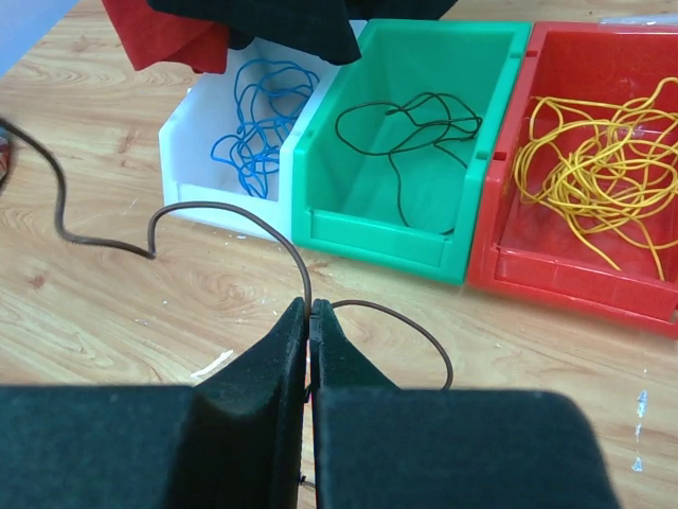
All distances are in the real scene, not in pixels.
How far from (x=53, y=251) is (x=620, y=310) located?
1.495ft

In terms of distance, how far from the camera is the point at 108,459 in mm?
30

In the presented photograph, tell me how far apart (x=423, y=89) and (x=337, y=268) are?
16.9 cm

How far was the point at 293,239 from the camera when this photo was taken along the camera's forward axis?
319 millimetres

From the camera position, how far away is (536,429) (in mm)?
32

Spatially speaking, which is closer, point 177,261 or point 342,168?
point 342,168

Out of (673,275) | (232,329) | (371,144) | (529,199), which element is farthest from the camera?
(371,144)

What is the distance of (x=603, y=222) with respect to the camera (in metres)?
0.280

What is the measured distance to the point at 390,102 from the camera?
388 millimetres

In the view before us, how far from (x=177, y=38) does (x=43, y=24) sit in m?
0.561

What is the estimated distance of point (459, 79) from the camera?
0.355 meters

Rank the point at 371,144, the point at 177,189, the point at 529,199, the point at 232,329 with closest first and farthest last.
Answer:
the point at 529,199, the point at 232,329, the point at 177,189, the point at 371,144

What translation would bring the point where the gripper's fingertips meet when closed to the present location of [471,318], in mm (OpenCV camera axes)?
(94, 22, 144)

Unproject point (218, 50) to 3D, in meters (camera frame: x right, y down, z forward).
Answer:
(-0.091, -0.154, 0.340)

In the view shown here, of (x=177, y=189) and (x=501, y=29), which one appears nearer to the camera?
(x=501, y=29)

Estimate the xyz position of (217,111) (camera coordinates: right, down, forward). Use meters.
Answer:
(-0.102, -0.120, 0.381)

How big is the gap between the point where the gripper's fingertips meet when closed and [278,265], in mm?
205

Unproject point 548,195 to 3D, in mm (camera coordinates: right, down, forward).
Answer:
(130, -37, 285)

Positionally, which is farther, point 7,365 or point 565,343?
point 7,365

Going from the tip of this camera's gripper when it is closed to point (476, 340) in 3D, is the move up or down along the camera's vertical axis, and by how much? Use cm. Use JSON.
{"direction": "down", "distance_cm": 3.5}

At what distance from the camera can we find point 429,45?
1.114 ft

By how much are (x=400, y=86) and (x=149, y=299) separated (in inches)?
10.69

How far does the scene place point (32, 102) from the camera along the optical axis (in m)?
0.577

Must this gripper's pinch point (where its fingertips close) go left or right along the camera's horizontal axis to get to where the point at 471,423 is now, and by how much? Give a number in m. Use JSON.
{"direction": "right", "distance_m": 0.018}

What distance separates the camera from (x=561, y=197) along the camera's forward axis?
11.01 inches

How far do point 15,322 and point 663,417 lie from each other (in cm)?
47.5

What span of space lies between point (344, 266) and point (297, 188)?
7.0cm
